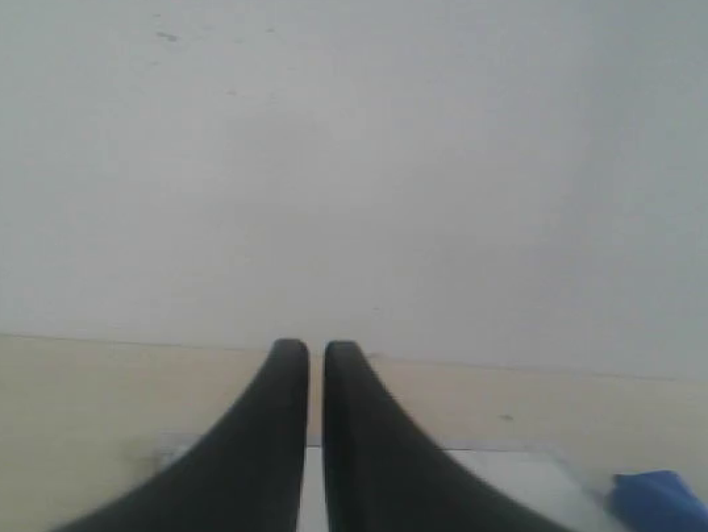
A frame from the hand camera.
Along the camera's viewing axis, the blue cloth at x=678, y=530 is 0.556m out.
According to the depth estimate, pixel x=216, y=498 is 0.070m from the camera.
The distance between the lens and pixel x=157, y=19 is 0.572m.
